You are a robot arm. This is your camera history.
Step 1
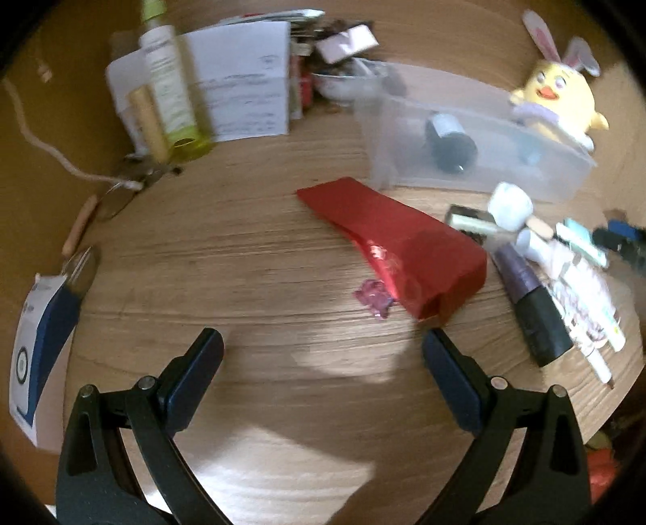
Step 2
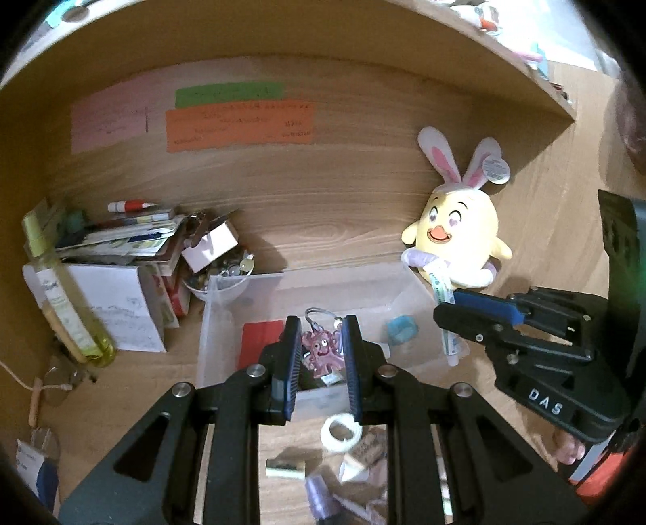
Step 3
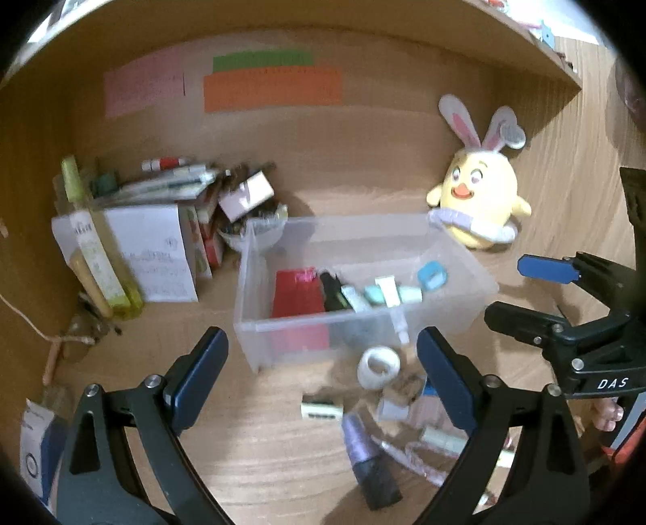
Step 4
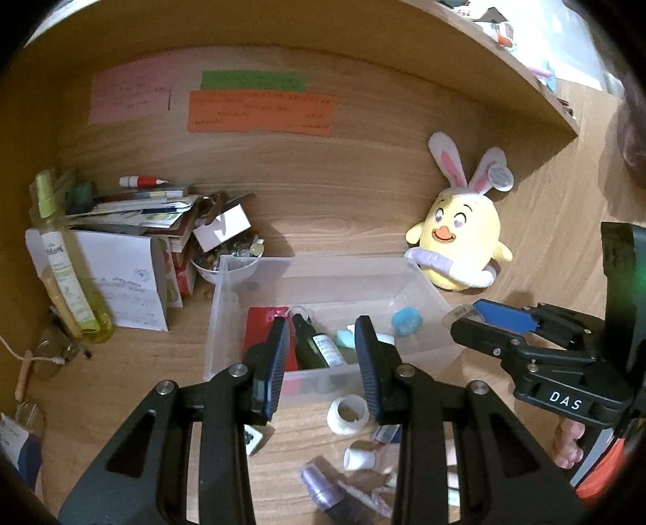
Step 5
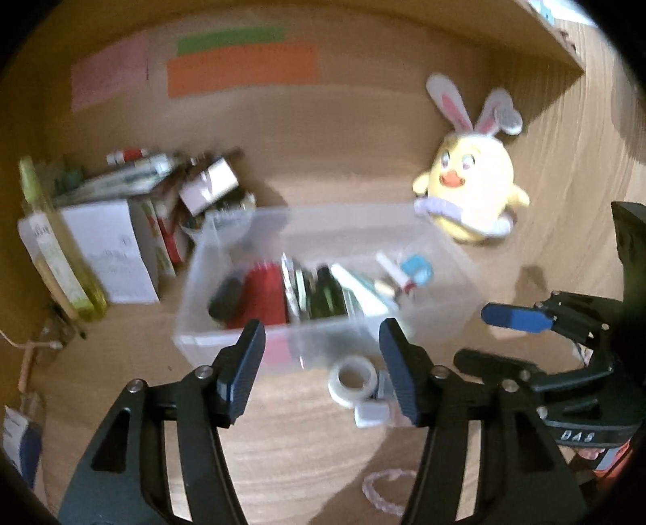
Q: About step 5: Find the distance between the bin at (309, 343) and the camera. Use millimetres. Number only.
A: 168
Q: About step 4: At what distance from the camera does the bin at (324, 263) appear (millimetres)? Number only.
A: 311
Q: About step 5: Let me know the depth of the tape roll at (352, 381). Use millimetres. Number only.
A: 197
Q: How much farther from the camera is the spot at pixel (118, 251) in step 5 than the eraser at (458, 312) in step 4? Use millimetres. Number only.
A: 38
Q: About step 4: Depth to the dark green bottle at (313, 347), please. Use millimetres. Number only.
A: 233
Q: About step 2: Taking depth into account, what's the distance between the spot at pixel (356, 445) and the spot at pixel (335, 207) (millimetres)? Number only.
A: 336
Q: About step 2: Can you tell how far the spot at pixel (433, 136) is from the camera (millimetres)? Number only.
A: 343
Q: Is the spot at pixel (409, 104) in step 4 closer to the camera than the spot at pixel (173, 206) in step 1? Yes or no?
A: no
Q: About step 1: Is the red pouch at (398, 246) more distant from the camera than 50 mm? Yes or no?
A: yes
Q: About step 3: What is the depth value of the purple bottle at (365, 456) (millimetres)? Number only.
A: 142
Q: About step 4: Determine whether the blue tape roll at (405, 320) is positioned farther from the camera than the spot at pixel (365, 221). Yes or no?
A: no
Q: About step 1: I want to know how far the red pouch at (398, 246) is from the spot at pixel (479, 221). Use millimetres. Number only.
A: 63
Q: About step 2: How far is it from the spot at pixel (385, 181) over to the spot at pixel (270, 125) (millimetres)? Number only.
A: 209
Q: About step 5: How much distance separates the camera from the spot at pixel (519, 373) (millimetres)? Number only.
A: 91
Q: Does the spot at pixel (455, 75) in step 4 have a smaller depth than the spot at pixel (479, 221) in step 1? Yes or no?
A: no
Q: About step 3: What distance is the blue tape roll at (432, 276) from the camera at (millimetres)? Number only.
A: 301
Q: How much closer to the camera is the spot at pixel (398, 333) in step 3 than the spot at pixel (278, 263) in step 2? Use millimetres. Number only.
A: 198
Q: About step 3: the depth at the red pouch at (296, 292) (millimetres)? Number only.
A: 284
